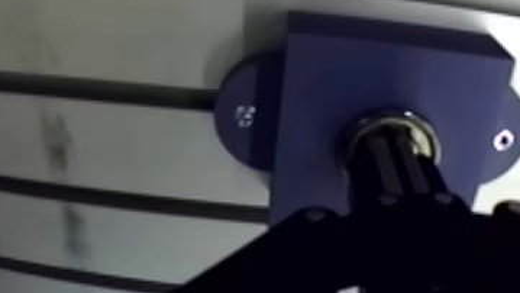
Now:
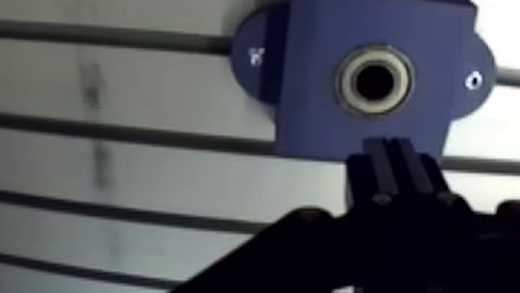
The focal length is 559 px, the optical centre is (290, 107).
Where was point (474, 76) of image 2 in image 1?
[504, 134]
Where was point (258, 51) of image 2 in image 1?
[248, 110]
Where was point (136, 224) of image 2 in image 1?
[116, 290]
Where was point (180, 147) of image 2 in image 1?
[160, 211]
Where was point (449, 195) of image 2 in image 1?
on the gripper
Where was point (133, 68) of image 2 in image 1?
[103, 124]
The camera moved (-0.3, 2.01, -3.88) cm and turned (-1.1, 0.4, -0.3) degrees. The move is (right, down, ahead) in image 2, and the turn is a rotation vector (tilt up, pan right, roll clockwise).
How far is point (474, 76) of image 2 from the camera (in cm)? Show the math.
Same point in image 1: (504, 134)
Lens distortion: too large to triangulate
Depth by eye ≈ 24.1 cm
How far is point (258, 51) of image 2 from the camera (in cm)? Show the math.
Same point in image 1: (248, 110)
Lens distortion: small
With the camera's turn undone = (248, 110) rotated by (1.1, -0.4, 0.3) degrees = (244, 99)
Shift in y = 99 − 51 = 48 px
Pixels from centre = 99 − 107 = -8 px
Depth = (focal length × move down − pixels from centre × move ahead) ÷ shift = (559 × 2.01 − (-8) × (-3.88)) ÷ 48 = (1123.59 − 31.04) ÷ 48 = 1092.55 ÷ 48 = 22.8 cm
